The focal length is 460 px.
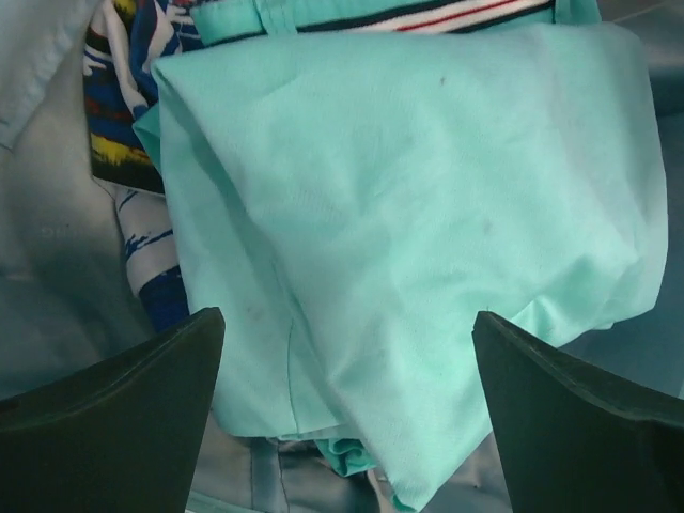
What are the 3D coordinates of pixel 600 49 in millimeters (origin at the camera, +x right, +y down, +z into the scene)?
(129, -104, 225)

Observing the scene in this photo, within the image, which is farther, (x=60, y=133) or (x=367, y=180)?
(x=60, y=133)

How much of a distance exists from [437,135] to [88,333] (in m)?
0.206

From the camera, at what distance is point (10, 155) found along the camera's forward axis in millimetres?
212

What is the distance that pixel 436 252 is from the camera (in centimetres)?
18.2

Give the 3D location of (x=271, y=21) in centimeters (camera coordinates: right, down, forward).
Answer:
(-2.4, -8.1, 16.0)

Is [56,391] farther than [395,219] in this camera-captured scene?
No

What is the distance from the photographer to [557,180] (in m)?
0.197

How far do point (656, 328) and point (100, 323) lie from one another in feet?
1.178

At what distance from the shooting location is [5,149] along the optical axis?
0.205 m

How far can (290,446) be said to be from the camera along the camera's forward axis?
0.862 ft

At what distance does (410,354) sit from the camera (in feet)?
0.620

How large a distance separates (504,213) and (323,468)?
17.6cm

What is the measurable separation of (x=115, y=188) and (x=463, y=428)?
220 mm

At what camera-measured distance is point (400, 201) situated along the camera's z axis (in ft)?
0.544

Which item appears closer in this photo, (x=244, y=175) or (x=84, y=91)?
(x=244, y=175)

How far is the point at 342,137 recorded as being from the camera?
153mm
